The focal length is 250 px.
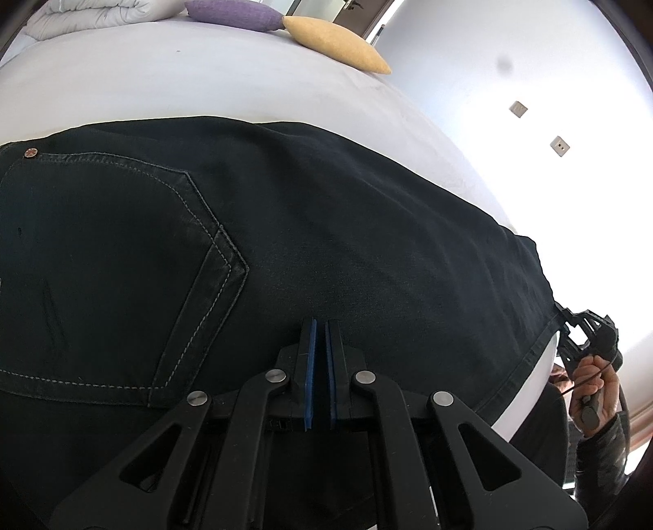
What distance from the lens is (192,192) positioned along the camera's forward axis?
13.5 centimetres

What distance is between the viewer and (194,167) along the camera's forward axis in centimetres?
14.4

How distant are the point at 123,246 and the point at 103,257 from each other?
1.3 cm

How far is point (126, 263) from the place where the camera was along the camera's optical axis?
99 mm

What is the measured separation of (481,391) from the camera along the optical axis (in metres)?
0.158

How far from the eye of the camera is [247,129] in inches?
6.95

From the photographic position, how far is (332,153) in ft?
0.677

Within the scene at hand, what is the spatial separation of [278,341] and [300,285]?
0.034 m

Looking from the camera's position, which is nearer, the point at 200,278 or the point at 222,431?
the point at 222,431

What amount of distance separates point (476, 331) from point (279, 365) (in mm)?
179

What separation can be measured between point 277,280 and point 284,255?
0.67 inches

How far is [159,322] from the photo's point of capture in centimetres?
9.8

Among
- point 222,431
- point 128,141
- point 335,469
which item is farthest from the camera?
point 128,141

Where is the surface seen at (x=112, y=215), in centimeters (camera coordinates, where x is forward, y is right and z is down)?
(10.2, -11.5, -2.7)

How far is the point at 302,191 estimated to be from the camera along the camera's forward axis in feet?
0.558

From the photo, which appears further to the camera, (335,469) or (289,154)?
(289,154)

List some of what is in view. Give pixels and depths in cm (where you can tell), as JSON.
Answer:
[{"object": "purple cushion", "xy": [232, 14]}, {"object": "folded white duvet", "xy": [82, 16]}, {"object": "stitched back pocket", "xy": [122, 265], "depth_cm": 9.7}, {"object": "yellow cushion", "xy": [338, 44]}, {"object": "white bed", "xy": [163, 82]}]

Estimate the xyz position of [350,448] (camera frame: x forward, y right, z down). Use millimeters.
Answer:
(100, 15, 90)
